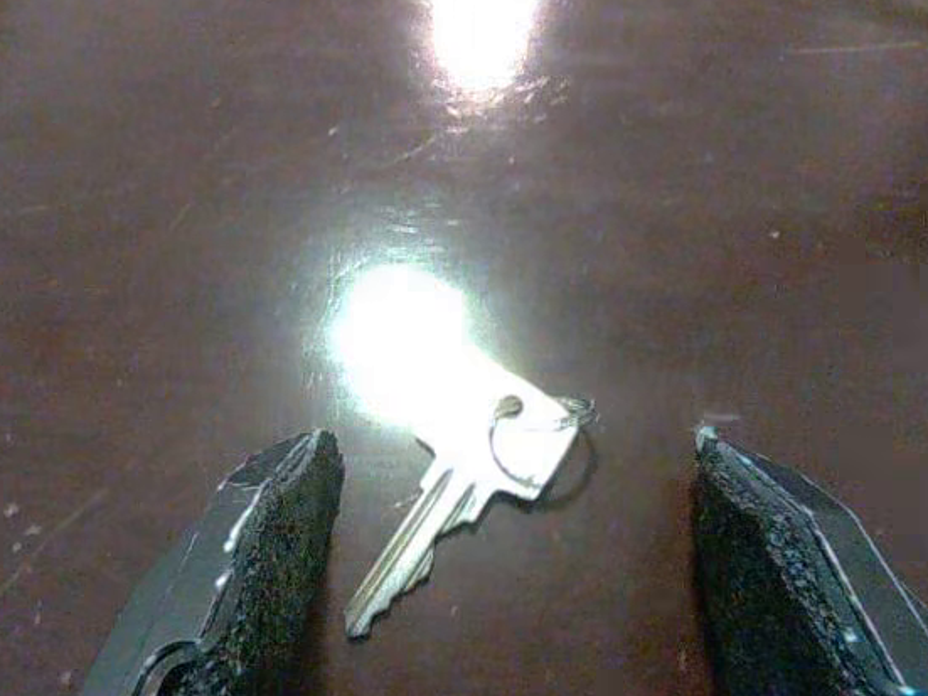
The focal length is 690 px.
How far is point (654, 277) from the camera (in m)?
0.134
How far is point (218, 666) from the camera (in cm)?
6.8
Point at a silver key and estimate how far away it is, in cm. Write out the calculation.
Position in the image: (465, 437)
Edges: (366, 633), (528, 382)
Size in the image = √((528 − 366)² + (633 − 382)²) = 299 px
Real size ≈ 5.0 cm
Depth = focal length × real size ÷ size in the image = 690 × 5.0 ÷ 299 = 11.5 cm
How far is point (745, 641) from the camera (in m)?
0.084
